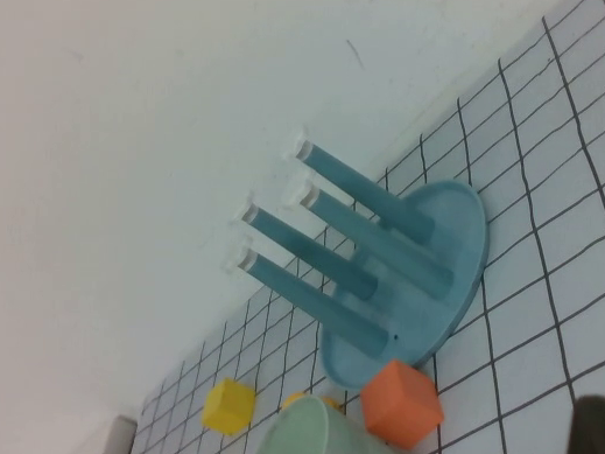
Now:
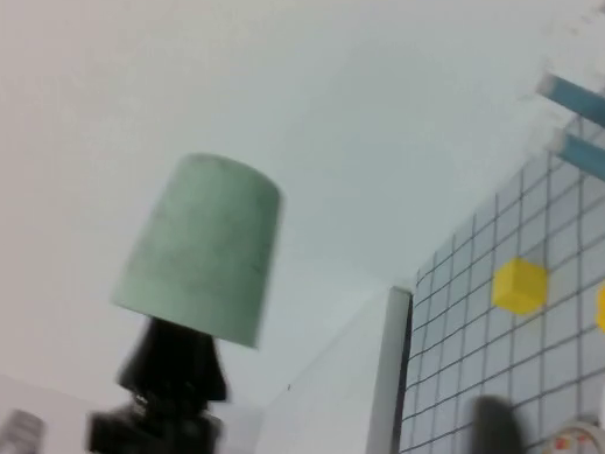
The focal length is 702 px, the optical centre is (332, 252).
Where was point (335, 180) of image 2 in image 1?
[64, 294]
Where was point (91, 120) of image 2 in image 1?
out of view
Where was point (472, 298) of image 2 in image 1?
[190, 422]
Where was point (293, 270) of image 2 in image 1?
[8, 391]
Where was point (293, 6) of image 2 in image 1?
[35, 115]
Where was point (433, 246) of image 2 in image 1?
[162, 373]
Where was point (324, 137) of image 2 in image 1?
[57, 248]
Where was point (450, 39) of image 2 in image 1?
[187, 171]
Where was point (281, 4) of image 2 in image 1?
[23, 111]
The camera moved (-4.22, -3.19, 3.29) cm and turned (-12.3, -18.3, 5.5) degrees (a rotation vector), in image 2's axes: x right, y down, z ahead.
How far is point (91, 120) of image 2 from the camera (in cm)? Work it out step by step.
Match in image 1: out of view, so can't triangulate
Depth by eye ≈ 80.8 cm
